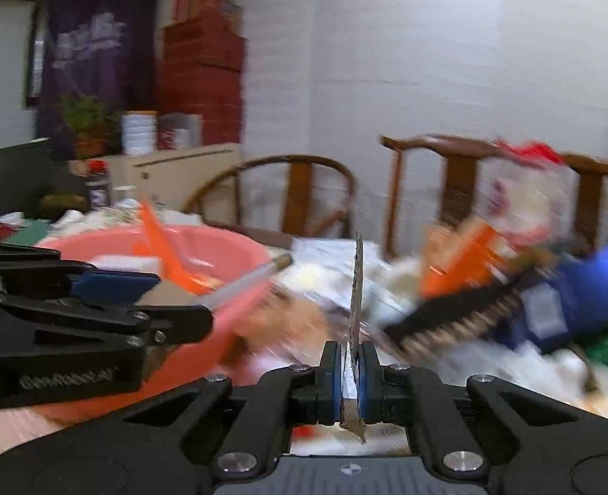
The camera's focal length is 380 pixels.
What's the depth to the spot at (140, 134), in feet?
4.3 feet
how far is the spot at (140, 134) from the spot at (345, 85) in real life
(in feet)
2.7 feet
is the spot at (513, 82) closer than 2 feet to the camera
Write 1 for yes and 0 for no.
0
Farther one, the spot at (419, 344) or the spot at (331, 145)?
the spot at (331, 145)
